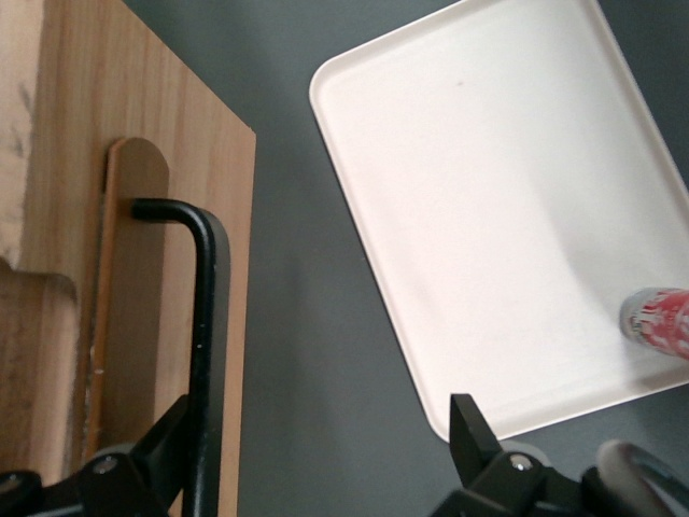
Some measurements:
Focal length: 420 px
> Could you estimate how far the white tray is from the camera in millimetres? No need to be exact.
Depth: 381 millimeters.
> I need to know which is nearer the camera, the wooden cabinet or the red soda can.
The wooden cabinet sits closer.
